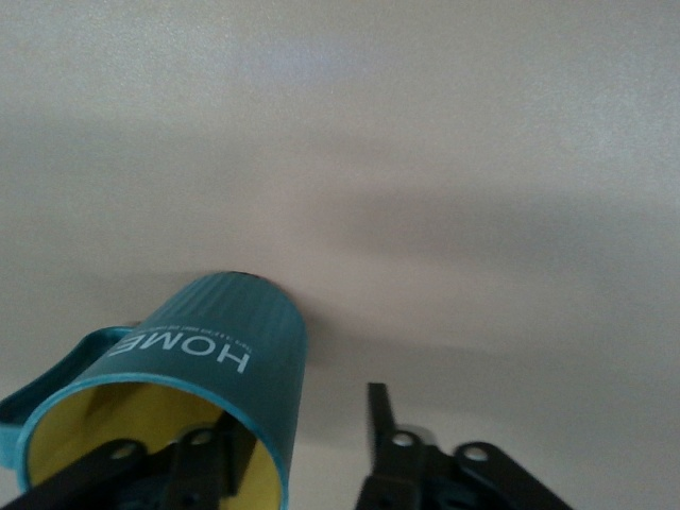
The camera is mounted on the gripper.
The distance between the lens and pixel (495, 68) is 6.8 inches.
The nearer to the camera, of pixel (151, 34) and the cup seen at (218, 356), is the cup seen at (218, 356).
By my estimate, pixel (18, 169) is 7.7 inches from the camera.
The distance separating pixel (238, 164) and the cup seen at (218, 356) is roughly 3.7 inches.
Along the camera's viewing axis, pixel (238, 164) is 7.5 inches out.
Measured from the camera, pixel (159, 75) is 7.1 inches away.
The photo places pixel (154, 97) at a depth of 7.2 inches.
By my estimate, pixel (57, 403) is 4.9 inches from the camera.
